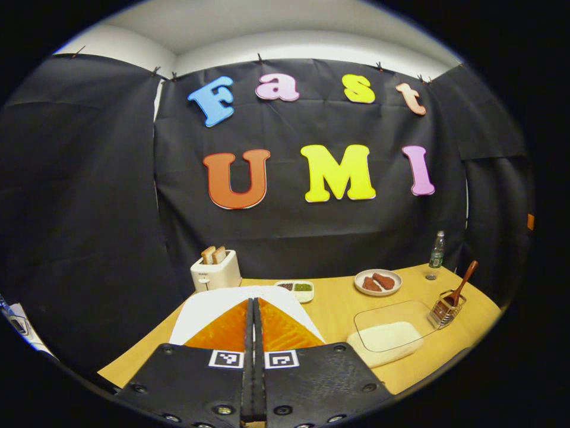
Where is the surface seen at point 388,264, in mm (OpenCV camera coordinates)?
(518, 272, 804)

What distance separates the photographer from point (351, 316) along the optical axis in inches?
17.13

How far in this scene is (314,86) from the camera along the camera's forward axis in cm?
74.0

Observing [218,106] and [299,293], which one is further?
[218,106]

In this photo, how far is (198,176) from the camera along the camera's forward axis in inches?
30.18

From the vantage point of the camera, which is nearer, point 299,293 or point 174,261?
point 299,293

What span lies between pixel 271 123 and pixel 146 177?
0.63 m

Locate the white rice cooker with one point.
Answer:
(202, 306)

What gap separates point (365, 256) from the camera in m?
0.80

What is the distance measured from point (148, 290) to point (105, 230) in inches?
13.99

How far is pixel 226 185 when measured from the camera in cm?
77.6

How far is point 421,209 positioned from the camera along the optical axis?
761 mm

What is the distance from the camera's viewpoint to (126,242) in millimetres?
549

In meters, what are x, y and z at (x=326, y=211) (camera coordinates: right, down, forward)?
(0.178, -0.010, 0.791)

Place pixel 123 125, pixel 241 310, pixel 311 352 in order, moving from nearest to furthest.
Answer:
pixel 311 352
pixel 241 310
pixel 123 125

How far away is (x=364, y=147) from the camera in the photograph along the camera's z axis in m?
0.77

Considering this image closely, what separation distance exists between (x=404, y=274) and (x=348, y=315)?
0.37 m

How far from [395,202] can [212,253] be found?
808mm
